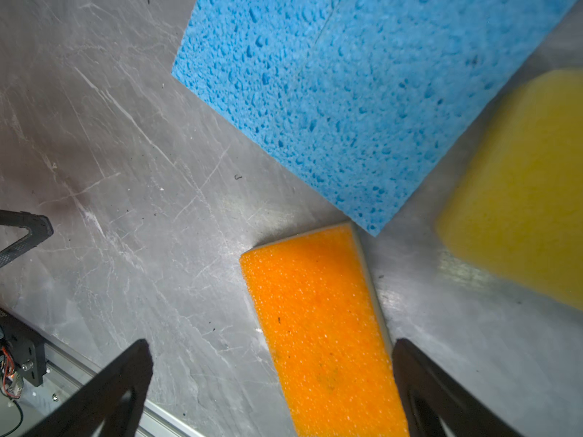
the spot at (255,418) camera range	0.197 metres.
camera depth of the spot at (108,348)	0.243 metres.
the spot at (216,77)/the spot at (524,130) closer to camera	The spot at (524,130).
